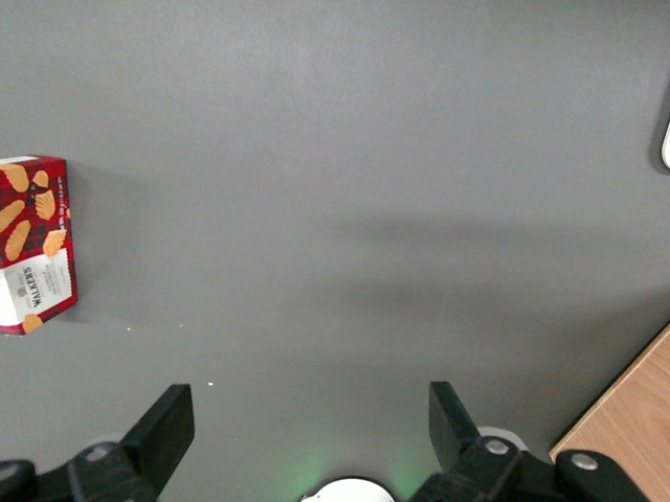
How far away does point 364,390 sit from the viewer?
2.049 ft

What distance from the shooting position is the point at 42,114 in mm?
508

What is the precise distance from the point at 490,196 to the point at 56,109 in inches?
22.00

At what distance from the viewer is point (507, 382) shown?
0.609 m

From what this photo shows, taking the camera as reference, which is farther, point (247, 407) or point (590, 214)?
point (247, 407)

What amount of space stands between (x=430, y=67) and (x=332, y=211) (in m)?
0.209

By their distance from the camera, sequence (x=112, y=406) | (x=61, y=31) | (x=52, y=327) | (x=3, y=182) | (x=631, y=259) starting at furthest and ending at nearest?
(x=112, y=406)
(x=52, y=327)
(x=631, y=259)
(x=61, y=31)
(x=3, y=182)

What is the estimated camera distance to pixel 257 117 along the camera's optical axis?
49.9 centimetres

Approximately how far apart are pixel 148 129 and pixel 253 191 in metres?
0.152

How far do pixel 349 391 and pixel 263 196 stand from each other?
324mm

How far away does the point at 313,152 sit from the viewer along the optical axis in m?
0.509

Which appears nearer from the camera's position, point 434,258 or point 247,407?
point 434,258

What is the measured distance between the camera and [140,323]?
0.603 meters

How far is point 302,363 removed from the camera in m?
0.614

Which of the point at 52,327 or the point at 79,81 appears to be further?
the point at 52,327

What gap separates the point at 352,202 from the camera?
528 mm

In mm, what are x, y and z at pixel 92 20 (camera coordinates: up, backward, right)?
(275, -470, -286)

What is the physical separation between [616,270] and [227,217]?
527 mm

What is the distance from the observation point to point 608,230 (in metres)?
0.526

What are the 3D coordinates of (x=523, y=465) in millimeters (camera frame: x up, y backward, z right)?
(-51, -99, 46)

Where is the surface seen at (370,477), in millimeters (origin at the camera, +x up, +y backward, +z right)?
(-374, -683, 54)

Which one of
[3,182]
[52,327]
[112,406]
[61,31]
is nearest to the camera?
[3,182]

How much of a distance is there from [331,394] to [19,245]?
0.462 meters
